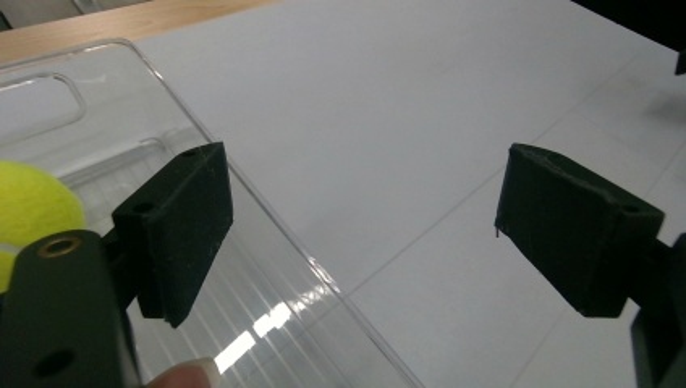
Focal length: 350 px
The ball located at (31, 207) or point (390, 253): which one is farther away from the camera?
Point (390, 253) is farther.
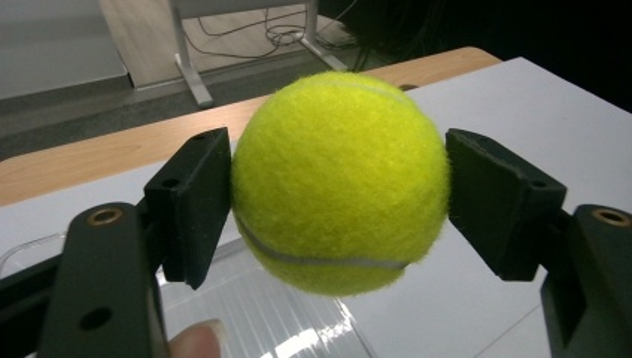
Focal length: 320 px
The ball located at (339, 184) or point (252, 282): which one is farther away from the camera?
Point (252, 282) is farther.
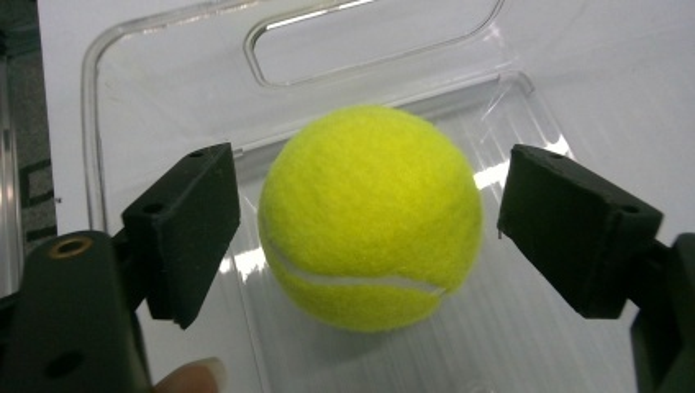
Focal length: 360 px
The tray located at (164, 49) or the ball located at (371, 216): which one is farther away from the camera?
The tray is farther.
